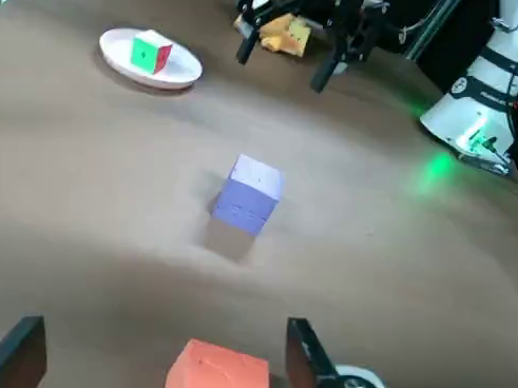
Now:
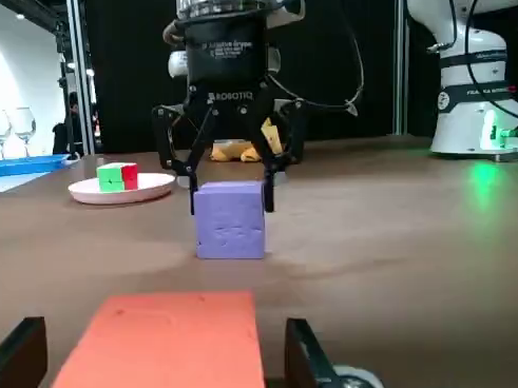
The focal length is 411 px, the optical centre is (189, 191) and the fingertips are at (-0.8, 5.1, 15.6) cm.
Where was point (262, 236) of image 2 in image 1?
[263, 223]
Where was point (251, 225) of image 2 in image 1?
[261, 215]
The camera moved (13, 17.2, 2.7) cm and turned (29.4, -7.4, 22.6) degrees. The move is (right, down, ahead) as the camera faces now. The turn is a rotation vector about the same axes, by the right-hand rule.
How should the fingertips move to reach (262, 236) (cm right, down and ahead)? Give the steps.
In image 1: (263, 223)
Lens distortion: small
Corrected for the turn = (263, 223) rotated by (-29.4, 7.4, -22.6) degrees = (393, 412)
Parallax in y = 412 - 236 = 176 px
Pixels from centre = 412 - 191 = 221 px
Depth = (focal length · move down - pixels from centre · move ahead) / parallax = (411 · 17.2 - 221 · 2.7) / 176 = (7069.2 - 596.7) / 176 = 6472.5 / 176 = 36.8 cm
Right of the camera = (x - centre x) · depth / focal length = (262 - 189) · 36.8 / 411 = 6.5 cm
Down from the camera = (y - centre y) · depth / focal length = (236 - 191) · 36.8 / 411 = 4.0 cm
Offset = (right, down, depth) - fingertips = (6.5, 4.0, 36.8) - (-0.8, 5.1, 15.6) = (7.3, -1.1, 21.2) cm
Would the fingertips close on that exact spot? no
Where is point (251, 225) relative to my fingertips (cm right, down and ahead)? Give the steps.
In image 1: (261, 215)
Lens distortion: small
Corrected for the turn = (261, 215) rotated by (-29.4, 7.4, -22.6) degrees = (386, 403)
Parallax in y = 403 - 225 = 178 px
Pixels from centre = 403 - 191 = 212 px
Depth = (focal length · move down - pixels from centre · move ahead) / parallax = (411 · 17.2 - 212 · 2.7) / 178 = (7069.2 - 572.4) / 178 = 6496.8 / 178 = 36.5 cm
Right of the camera = (x - centre x) · depth / focal length = (251 - 189) · 36.5 / 411 = 5.5 cm
Down from the camera = (y - centre y) · depth / focal length = (225 - 191) · 36.5 / 411 = 3.0 cm
Offset = (right, down, depth) - fingertips = (5.5, 3.0, 36.5) - (-0.8, 5.1, 15.6) = (6.3, -2.1, 20.9) cm
Would the fingertips close on that exact spot? no
